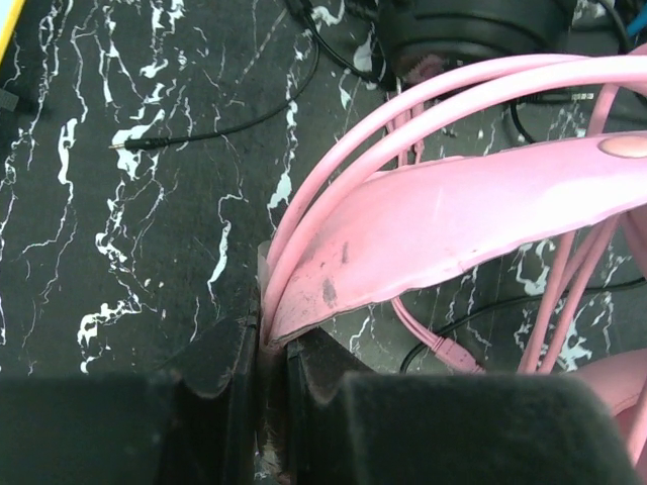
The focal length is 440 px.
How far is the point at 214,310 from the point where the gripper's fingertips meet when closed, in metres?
0.20

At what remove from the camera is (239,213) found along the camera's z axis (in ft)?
1.07

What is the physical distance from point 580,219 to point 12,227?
0.39m

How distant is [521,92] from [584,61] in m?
0.01

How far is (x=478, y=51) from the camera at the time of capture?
23.2 centimetres

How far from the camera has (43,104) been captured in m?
0.33

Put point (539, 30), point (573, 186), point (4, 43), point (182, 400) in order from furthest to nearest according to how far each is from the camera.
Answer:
point (4, 43)
point (539, 30)
point (573, 186)
point (182, 400)

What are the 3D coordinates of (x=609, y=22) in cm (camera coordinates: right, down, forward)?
(18.5, -14.3, 30.4)

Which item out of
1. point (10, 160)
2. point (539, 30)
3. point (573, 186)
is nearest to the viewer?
point (573, 186)

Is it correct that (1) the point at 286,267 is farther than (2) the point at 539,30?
No

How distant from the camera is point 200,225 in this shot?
328 mm

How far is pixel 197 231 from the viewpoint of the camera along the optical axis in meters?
0.33

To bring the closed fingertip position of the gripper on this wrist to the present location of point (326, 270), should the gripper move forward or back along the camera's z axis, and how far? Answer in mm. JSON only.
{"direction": "back", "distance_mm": 43}

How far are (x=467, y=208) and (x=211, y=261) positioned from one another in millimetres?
255

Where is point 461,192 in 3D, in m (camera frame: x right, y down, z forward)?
(0.032, -0.012, 0.108)

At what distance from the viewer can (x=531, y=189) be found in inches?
4.10

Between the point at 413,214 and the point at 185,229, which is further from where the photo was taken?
the point at 185,229

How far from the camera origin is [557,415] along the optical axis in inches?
1.33

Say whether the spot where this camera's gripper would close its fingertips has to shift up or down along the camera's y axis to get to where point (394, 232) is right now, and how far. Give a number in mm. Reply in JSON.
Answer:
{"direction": "up", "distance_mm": 21}

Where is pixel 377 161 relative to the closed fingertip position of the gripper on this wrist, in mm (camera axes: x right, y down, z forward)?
(31, -39, -39)

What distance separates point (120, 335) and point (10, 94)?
20.2 centimetres

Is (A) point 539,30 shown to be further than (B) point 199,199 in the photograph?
No

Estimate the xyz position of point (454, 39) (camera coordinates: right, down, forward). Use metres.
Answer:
(0.066, -0.103, 0.230)

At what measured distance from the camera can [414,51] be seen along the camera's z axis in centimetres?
24.3

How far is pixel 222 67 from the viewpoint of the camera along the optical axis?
0.32 meters

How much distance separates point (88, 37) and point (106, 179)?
111 mm

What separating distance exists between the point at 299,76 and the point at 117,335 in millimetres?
247
